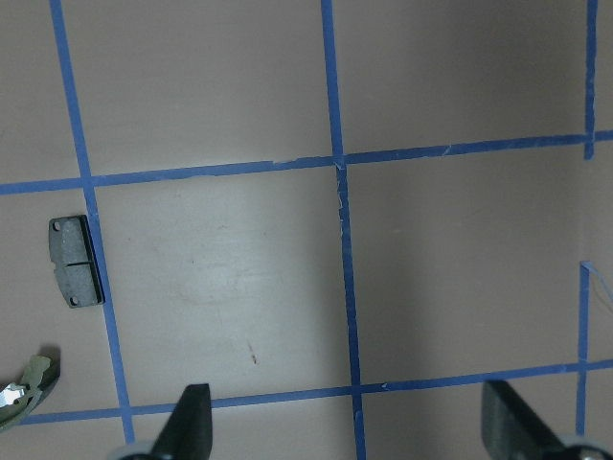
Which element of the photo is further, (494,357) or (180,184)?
(494,357)

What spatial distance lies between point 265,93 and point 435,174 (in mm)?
179

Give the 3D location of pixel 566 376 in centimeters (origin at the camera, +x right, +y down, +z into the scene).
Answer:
(27.4, 15.4, 47.1)

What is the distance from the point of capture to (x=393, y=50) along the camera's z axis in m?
0.408

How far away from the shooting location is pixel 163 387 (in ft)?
1.508

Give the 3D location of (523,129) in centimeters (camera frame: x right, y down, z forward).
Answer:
(20.5, -9.8, 42.5)

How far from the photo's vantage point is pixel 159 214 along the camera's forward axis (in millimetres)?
428

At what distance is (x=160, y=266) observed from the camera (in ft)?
1.435

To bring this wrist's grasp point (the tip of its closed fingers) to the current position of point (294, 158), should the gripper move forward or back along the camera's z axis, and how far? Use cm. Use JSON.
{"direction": "forward", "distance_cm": 26.3}

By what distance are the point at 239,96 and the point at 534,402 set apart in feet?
1.442

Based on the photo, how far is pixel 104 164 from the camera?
418 mm

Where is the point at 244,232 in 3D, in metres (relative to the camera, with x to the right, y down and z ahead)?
(-0.063, 0.001, 0.434)

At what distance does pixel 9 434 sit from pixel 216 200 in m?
0.334

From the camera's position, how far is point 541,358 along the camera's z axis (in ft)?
1.533

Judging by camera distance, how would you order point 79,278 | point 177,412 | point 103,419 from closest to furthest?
1. point 177,412
2. point 79,278
3. point 103,419

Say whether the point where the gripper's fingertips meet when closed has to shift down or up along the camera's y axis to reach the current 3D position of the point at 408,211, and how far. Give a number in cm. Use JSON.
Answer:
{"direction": "up", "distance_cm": 7.8}

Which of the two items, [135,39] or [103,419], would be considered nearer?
[135,39]

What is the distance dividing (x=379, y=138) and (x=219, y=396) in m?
0.308

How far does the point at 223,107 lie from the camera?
41.3cm

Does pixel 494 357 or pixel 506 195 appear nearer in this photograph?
pixel 506 195

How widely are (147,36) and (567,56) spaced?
15.28 inches

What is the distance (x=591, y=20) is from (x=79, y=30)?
1.536ft

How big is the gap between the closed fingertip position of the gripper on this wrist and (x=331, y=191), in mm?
286

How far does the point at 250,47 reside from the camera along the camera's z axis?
0.404 metres

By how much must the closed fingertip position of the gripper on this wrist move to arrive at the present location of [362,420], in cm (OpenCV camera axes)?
(4.5, 14.3, 31.3)

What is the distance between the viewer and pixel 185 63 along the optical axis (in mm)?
405

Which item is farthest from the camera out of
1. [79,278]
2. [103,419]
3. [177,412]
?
[103,419]
